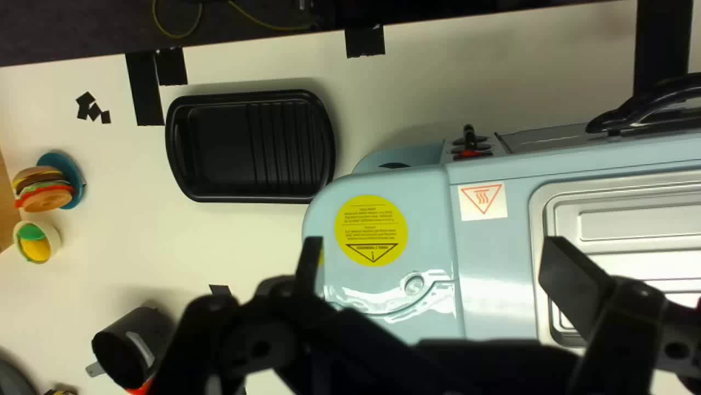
Input: I want to know how far the red-triangle hot-surface label at pixel (x=483, y=201) is from the camera. Report lengths in cm.
Output: 32.2
Input: Is the point at (x=356, y=128) more in the foreground than the point at (x=374, y=227)?
Output: No.
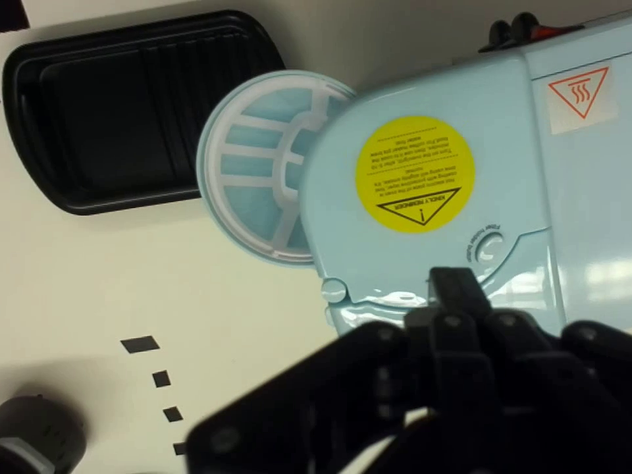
Input: I want to know how far the small button at pixel (x=491, y=249) is from the camera. Report lengths in cm.
Output: 26.8
Input: Is the point at (x=20, y=47) more in the foreground than the yellow sticker at pixel (x=415, y=172)?
Output: No.
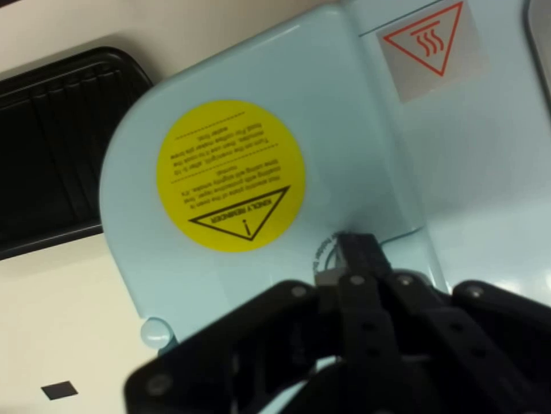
Input: I want to know how far the heat-warning label at pixel (x=431, y=43) is from the camera. Report lengths in cm.
Output: 16.1
Input: Is the point at (x=113, y=154) more in the foreground than the point at (x=27, y=200)?
Output: Yes.
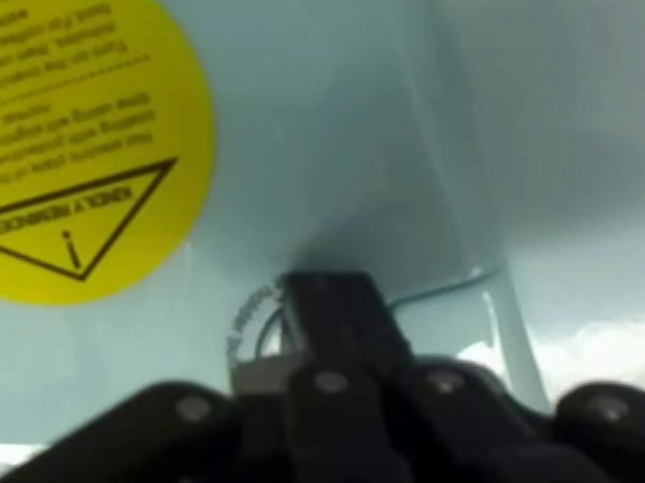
Input: I want to know how far the point at (x=118, y=388) is from the camera. Report lengths in cm.
Output: 18.3
